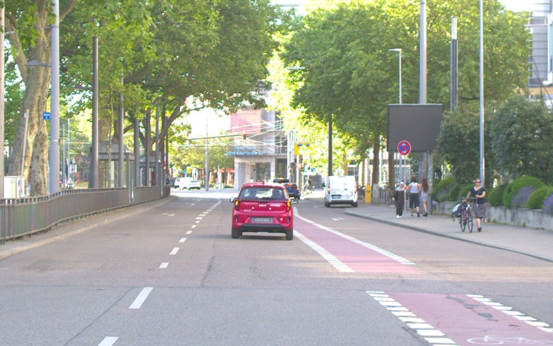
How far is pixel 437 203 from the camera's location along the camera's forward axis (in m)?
64.2

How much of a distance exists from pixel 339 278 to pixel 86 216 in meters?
23.6

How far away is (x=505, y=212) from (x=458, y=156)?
8705 mm

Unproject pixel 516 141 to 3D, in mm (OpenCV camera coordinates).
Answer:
(8209, -1062, 50661)

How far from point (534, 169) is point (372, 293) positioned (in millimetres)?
31652

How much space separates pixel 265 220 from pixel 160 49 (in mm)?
30260

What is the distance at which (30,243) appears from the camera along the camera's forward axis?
29962mm

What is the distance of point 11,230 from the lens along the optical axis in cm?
3012

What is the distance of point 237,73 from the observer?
261 ft

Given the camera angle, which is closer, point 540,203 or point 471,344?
point 471,344

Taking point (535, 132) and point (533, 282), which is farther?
point (535, 132)

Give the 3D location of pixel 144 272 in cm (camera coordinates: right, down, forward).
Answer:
(-208, 156, 2319)

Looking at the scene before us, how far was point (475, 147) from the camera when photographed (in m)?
61.0

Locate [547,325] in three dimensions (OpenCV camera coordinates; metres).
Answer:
(2.98, 1.66, 16.25)

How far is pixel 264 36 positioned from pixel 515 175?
1970cm

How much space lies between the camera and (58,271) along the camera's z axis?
23.2 meters

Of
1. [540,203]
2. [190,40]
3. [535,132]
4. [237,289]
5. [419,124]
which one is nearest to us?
[237,289]

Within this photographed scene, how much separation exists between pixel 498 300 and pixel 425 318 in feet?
11.2

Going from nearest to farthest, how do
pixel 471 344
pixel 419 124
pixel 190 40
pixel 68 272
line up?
pixel 471 344, pixel 68 272, pixel 419 124, pixel 190 40

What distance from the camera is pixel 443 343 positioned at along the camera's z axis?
13984 millimetres

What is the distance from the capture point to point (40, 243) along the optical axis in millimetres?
30460

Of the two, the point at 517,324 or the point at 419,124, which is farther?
the point at 419,124

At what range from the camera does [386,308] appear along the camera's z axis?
1771 cm
